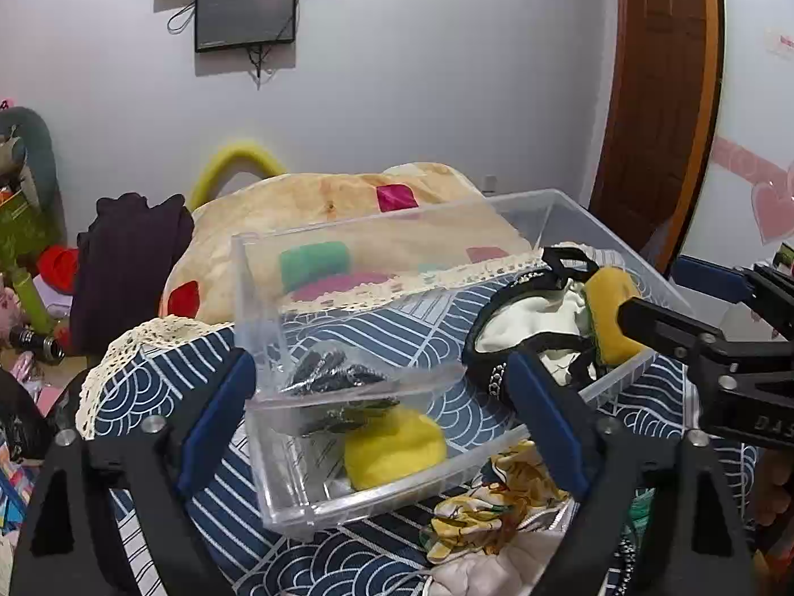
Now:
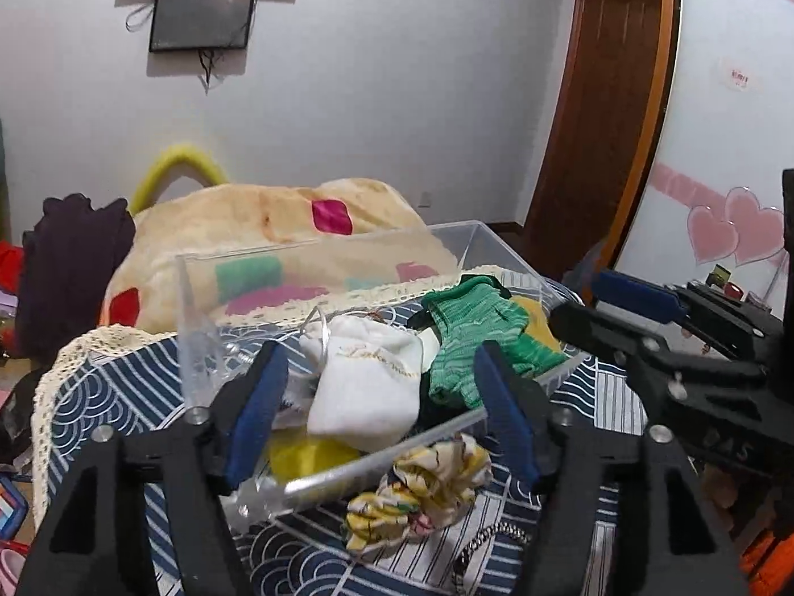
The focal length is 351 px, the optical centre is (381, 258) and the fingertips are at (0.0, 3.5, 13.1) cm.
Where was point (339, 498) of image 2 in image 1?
[416, 502]
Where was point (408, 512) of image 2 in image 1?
[501, 515]
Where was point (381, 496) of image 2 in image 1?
[474, 499]
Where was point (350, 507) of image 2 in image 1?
[437, 512]
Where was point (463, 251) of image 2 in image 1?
[540, 226]
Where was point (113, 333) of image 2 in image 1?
[167, 324]
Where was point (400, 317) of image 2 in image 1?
[480, 297]
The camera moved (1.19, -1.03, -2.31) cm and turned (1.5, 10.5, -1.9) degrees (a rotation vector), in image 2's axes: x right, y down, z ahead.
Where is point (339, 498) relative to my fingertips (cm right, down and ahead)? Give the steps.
Same point in image 1: (416, 502)
Lens distortion: too large to triangulate
Estimated depth ≈ 16.9 cm
Right of the camera ≈ -2.5 cm
Down from the camera ≈ 14.0 cm
Offset = (right, down, depth) − fingertips = (-2.5, 14.0, 16.9) − (0.0, 3.5, 13.1) = (-2.5, 10.5, 3.8) cm
Between the fingers? no
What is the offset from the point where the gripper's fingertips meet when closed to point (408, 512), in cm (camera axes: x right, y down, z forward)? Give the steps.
Same point in image 1: (501, 515)
Lens distortion: too large to triangulate
Estimated depth ≈ 13.0 cm
Right of the camera ≈ 1.2 cm
Down from the camera ≈ 11.6 cm
Offset = (right, down, depth) − fingertips = (1.2, 11.6, 13.0) − (0.0, 3.5, 13.1) = (1.2, 8.1, -0.1) cm
Between the fingers? no
